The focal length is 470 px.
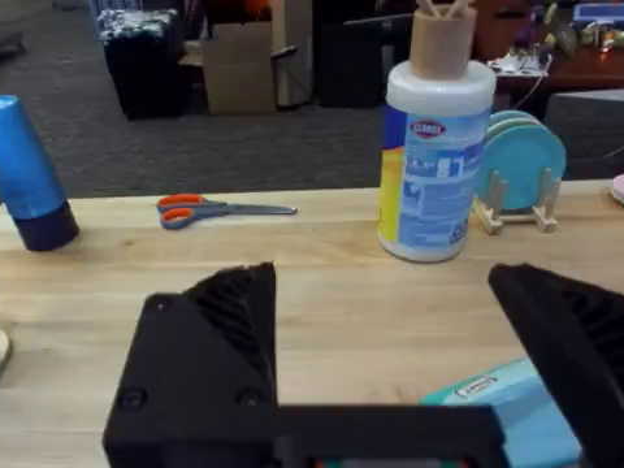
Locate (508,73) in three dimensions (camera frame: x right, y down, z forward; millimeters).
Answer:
(559, -458, 1403)

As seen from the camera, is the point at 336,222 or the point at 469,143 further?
the point at 336,222

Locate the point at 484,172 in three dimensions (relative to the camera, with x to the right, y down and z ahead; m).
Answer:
(0.222, -0.080, 0.634)

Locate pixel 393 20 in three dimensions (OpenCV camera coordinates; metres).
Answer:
(0.527, -1.403, 3.172)

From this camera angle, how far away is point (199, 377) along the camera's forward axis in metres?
0.109

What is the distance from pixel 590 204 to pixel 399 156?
0.329 meters

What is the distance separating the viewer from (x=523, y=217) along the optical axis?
0.647 metres

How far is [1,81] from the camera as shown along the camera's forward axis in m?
4.010

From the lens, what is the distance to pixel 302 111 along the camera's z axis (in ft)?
10.584

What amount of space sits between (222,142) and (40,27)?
4.342 m

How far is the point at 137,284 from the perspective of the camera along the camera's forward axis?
570 mm

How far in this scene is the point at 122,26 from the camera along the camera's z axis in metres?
2.959

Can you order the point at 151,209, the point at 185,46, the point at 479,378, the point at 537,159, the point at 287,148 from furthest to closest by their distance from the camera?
1. the point at 185,46
2. the point at 287,148
3. the point at 151,209
4. the point at 537,159
5. the point at 479,378

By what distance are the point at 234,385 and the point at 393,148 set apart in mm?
453

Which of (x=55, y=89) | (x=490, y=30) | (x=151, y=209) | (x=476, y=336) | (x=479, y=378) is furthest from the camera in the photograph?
(x=55, y=89)

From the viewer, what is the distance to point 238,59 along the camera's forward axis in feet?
9.983

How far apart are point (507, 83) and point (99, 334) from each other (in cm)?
132.0

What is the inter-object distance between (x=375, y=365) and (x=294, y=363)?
79 mm

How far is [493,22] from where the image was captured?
5.342 ft

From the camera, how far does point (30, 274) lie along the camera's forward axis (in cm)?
58.8

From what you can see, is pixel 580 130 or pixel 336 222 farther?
pixel 580 130

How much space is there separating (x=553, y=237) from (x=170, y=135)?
2.703 m

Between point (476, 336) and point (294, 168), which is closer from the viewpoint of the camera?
point (476, 336)
